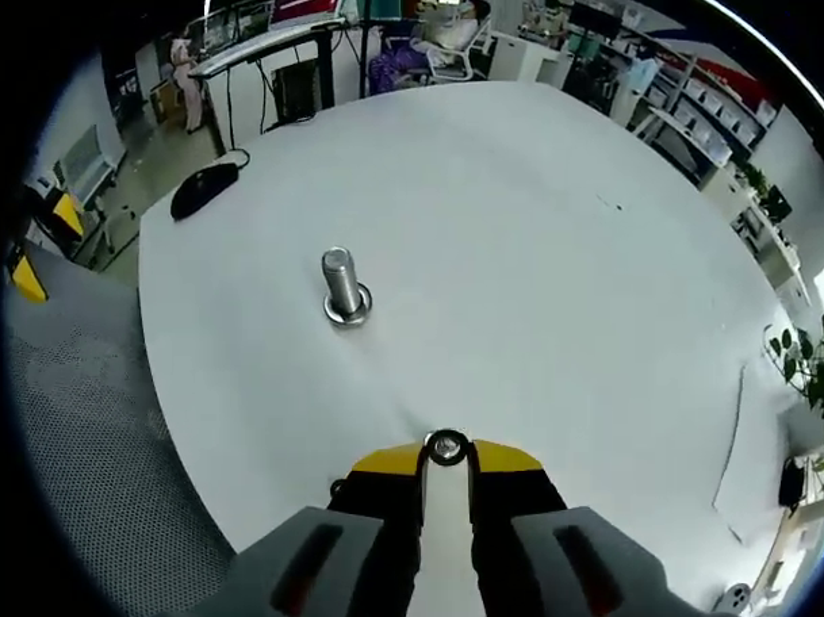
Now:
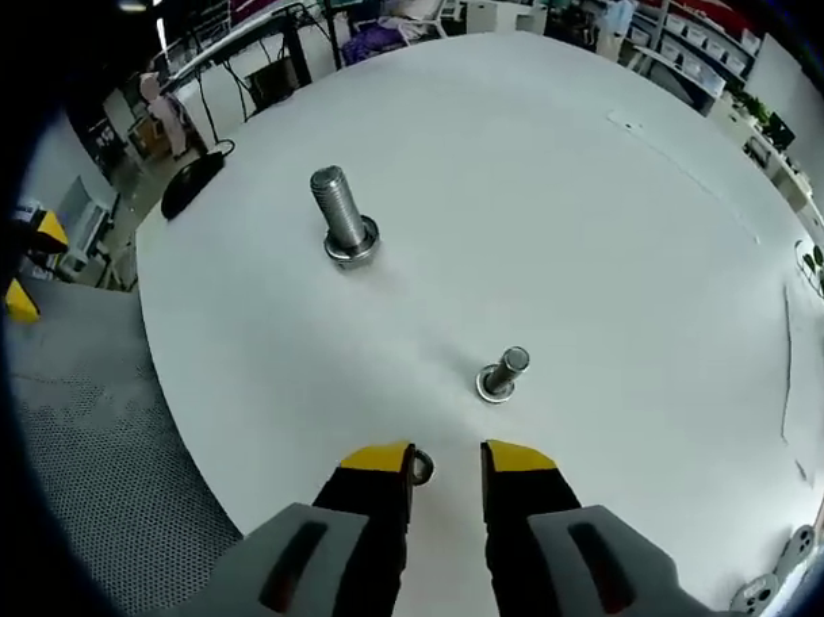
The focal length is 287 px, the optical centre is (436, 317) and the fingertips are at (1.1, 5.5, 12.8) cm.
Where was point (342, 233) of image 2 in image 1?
[341, 301]
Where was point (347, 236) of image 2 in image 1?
[344, 304]
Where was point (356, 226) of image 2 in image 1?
[354, 299]
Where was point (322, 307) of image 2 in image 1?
[315, 358]
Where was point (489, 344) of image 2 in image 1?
[446, 414]
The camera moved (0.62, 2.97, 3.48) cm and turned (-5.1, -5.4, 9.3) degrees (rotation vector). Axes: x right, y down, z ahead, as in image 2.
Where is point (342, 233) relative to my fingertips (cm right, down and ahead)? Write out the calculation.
Match in image 1: (341, 301)
Lens distortion: too large to triangulate
Depth ≈ 15.2 cm
Right of the camera ≈ -5.3 cm
Down from the camera ≈ -4.8 cm
From the fingertips = (right, down, depth) - fingertips = (-5.3, -4.8, 15.2) - (1.1, 5.5, 12.8) = (-6.4, -10.3, 2.4) cm
Would closing now pinch that exact spot? no
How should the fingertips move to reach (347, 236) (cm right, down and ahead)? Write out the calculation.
Match in image 1: (344, 304)
Lens distortion: too large to triangulate
Depth ≈ 15.5 cm
Right of the camera ≈ -5.2 cm
Down from the camera ≈ -4.7 cm
From the fingertips = (right, down, depth) - fingertips = (-5.2, -4.7, 15.5) - (1.1, 5.5, 12.8) = (-6.3, -10.2, 2.7) cm
Would closing now pinch that exact spot? no
